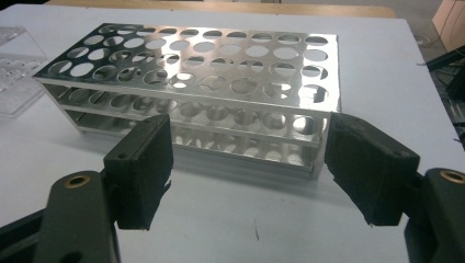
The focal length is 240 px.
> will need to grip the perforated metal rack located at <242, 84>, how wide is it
11.6 centimeters
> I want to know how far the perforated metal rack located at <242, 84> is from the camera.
16.9 centimeters
